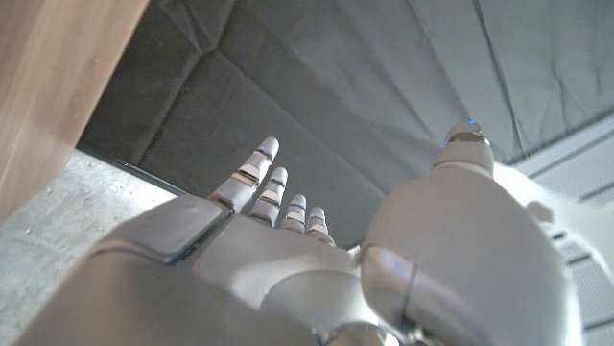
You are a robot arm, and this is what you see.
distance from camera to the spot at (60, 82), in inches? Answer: It's about 10.9 inches away.
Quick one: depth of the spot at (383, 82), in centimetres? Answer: I'd say 46.0 centimetres.
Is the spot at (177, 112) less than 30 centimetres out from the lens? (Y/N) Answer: N
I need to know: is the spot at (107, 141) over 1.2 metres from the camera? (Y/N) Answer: N
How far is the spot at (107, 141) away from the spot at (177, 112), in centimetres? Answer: It comes to 19.5 centimetres.
